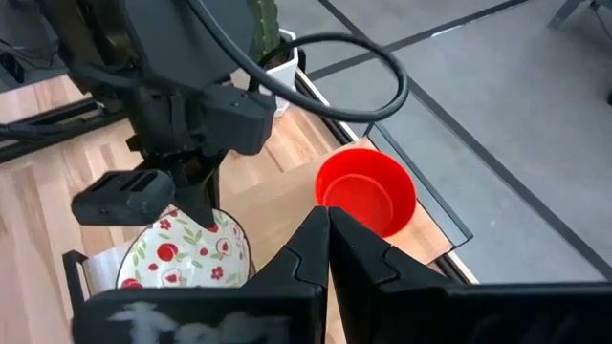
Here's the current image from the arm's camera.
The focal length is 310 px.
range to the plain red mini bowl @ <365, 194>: 40.7 centimetres
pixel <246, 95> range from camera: 23.0 centimetres
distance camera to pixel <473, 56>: 220.3 centimetres
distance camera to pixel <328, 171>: 38.9 centimetres
